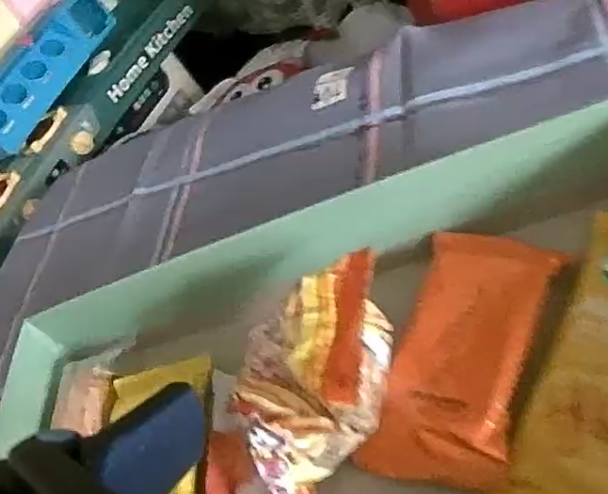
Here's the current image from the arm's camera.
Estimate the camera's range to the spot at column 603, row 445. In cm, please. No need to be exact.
23 centimetres
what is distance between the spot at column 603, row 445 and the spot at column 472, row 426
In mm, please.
49 millimetres
